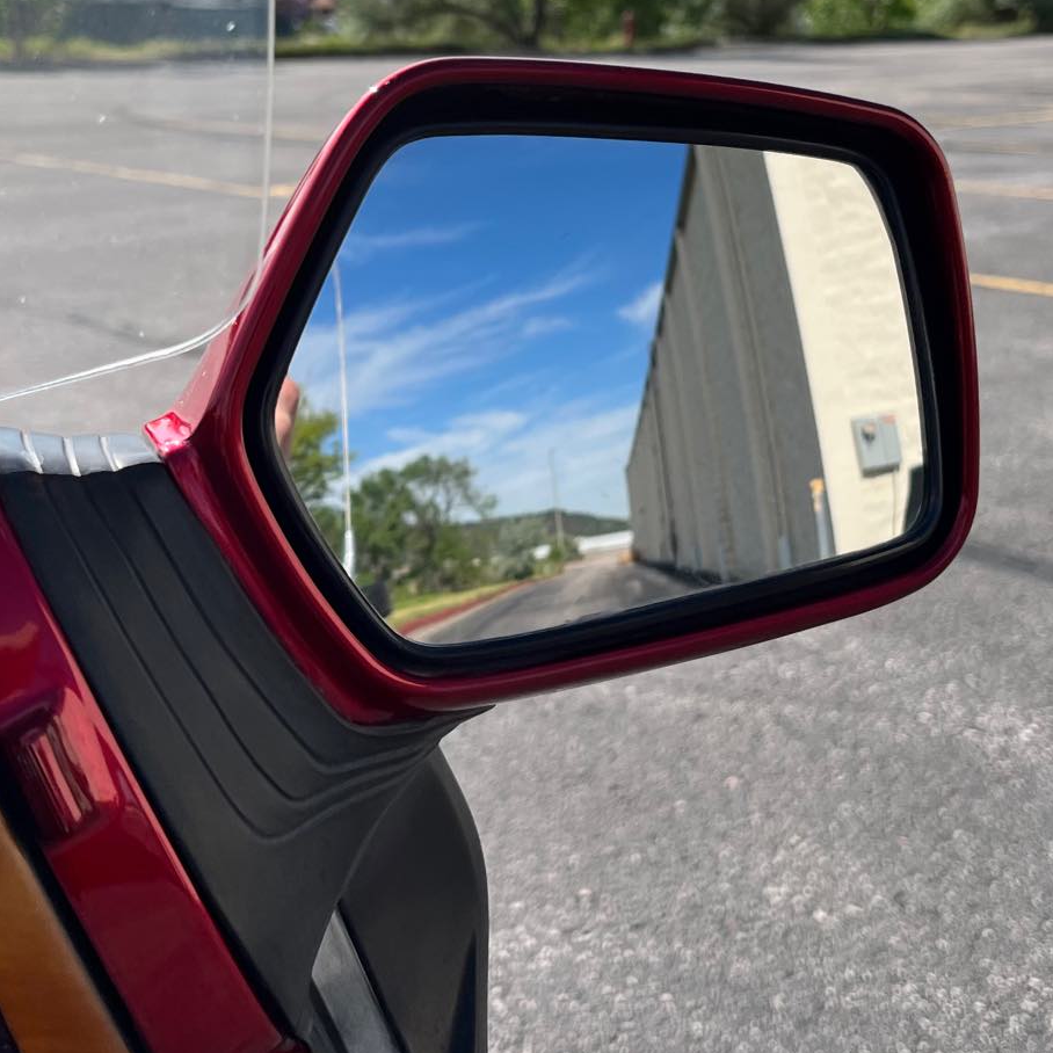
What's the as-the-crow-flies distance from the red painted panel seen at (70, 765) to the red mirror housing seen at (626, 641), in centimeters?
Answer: 13.7 cm
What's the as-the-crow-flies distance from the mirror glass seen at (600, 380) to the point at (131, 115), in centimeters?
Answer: 12.9 cm
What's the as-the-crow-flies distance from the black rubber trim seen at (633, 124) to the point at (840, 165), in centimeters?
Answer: 8.4 cm
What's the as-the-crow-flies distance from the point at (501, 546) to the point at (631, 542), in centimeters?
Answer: 3.3 cm
